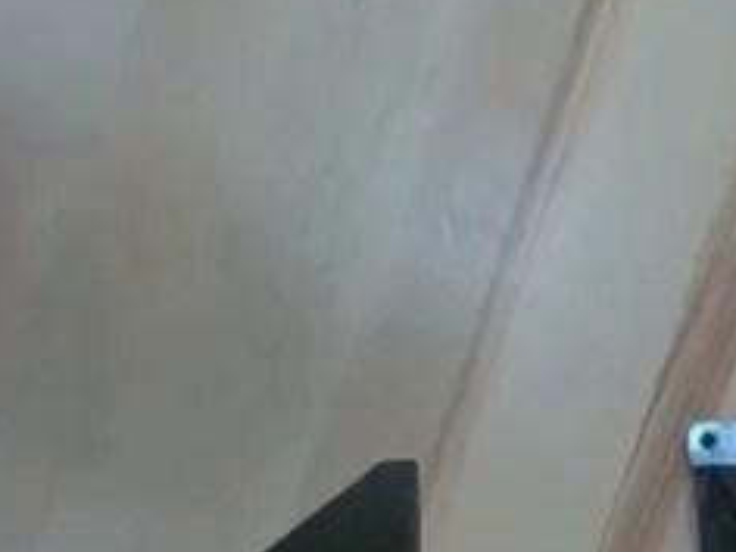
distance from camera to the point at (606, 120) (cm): 28.1
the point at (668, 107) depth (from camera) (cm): 28.4
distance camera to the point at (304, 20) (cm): 27.2
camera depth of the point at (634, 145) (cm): 28.3
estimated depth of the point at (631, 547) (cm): 28.3
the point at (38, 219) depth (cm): 26.4
